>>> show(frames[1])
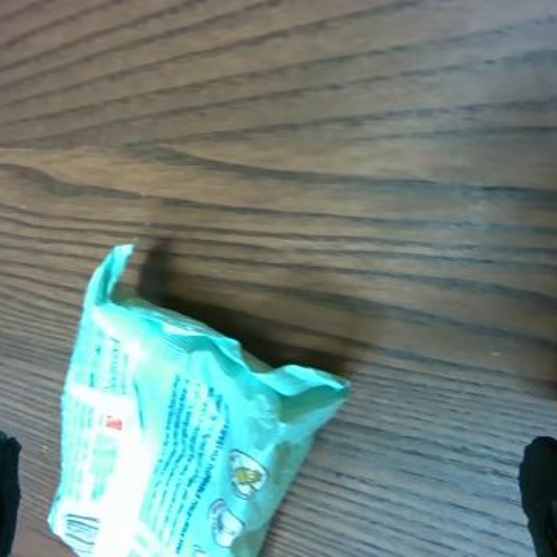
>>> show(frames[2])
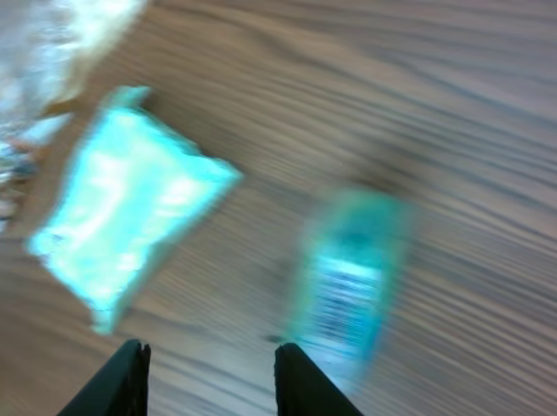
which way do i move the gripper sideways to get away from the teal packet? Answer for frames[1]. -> right
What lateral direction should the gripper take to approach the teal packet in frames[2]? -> left
